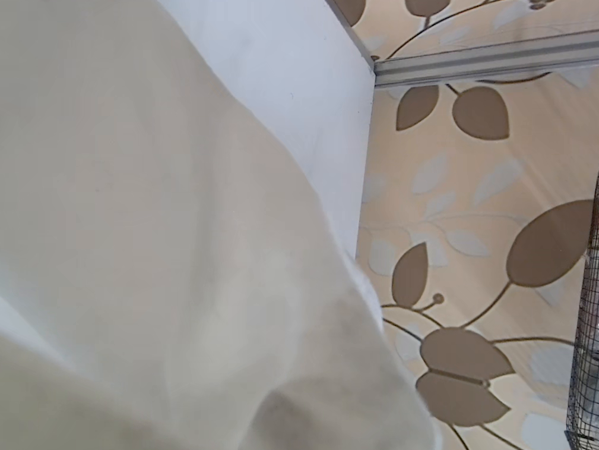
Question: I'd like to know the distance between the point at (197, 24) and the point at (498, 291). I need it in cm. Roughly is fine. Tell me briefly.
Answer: About 58 cm apart.

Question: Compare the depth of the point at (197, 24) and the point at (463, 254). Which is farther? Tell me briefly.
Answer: The point at (463, 254), I'd say.

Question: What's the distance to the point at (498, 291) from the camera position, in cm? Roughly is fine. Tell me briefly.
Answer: About 66 cm from the camera.

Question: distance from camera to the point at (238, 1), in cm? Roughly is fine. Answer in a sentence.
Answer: I'd estimate 34 cm.

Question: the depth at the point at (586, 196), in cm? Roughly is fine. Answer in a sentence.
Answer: Its depth is about 63 cm.

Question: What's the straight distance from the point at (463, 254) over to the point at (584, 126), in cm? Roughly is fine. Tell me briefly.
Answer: Around 23 cm.

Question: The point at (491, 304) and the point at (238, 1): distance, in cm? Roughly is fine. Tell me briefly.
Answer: Roughly 56 cm.

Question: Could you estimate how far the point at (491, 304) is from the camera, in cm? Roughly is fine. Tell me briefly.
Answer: About 67 cm.

